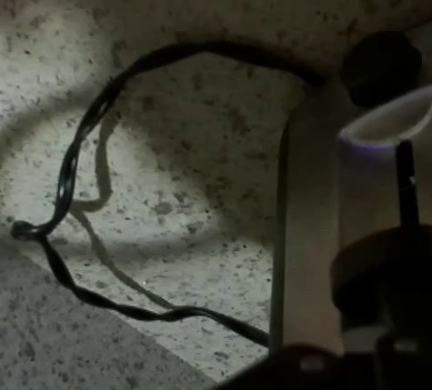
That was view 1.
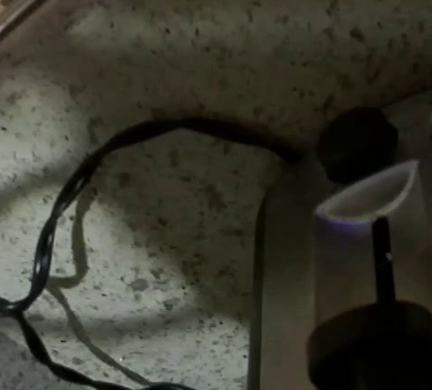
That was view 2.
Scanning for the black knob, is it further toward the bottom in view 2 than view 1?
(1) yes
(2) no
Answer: 1
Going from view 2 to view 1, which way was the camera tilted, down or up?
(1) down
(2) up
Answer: 1
